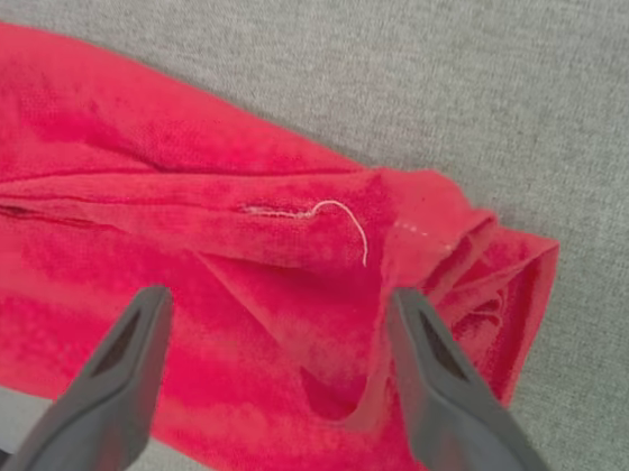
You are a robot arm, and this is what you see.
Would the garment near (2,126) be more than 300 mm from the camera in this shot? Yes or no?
No.

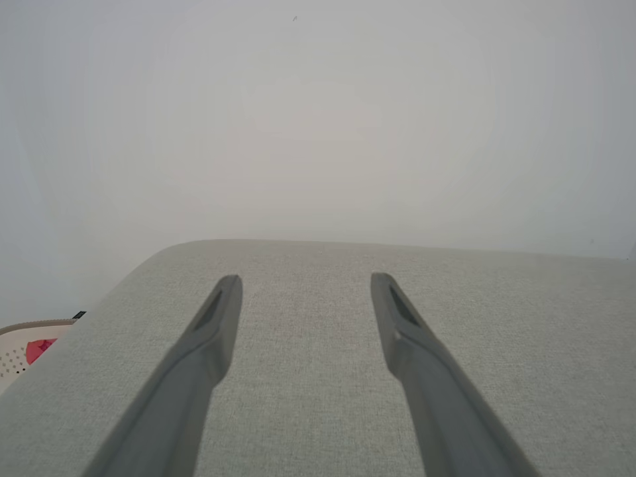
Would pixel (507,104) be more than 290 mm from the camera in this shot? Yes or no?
Yes.

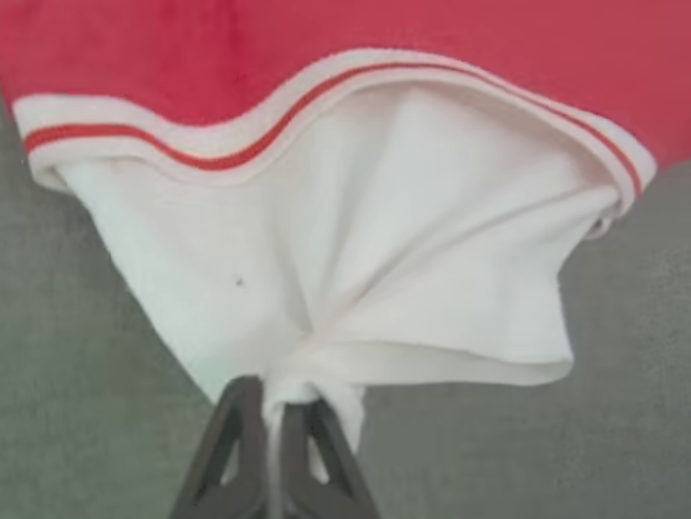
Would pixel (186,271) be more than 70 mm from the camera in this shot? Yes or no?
Yes.

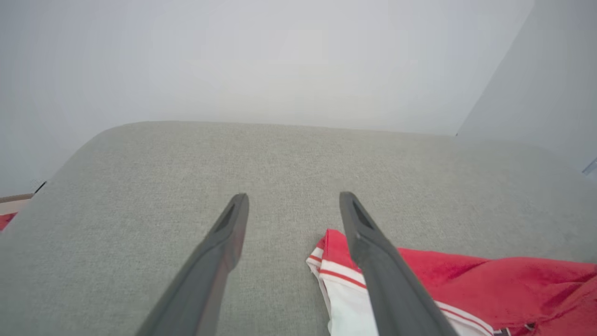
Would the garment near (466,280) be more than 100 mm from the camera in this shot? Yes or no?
Yes.

